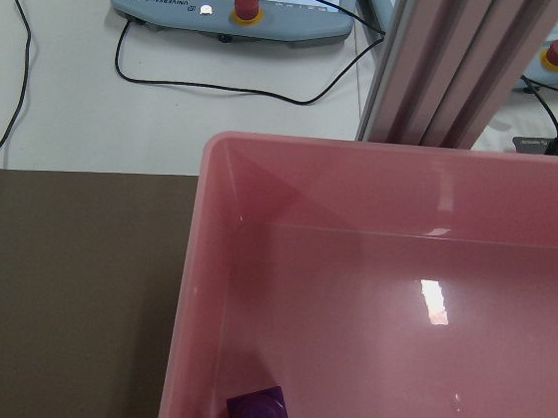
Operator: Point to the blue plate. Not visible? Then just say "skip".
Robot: skip
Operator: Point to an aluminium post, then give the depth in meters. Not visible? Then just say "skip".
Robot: x=466, y=56, 0.210 metres
